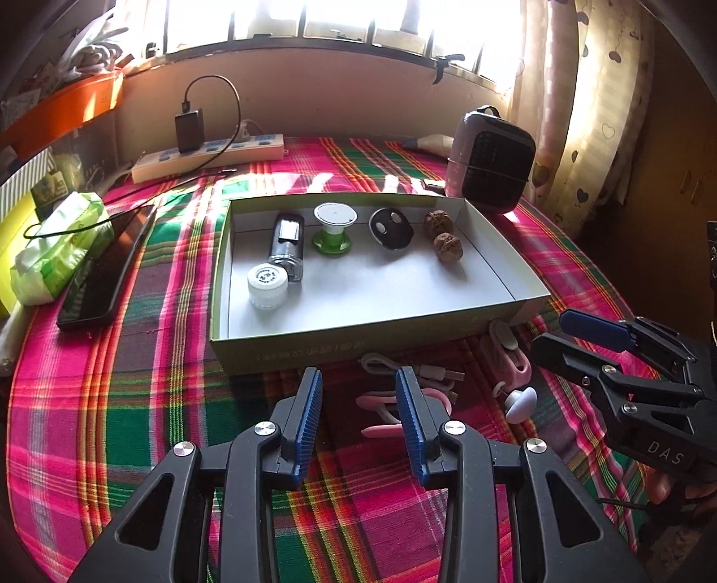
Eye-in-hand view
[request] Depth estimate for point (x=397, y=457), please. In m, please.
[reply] 0.130
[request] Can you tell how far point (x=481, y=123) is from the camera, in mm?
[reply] 250
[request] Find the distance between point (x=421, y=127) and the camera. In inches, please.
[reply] 21.0
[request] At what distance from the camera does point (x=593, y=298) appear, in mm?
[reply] 262
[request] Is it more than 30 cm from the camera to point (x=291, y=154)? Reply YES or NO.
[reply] YES.
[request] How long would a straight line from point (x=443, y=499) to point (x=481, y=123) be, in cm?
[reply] 35.7
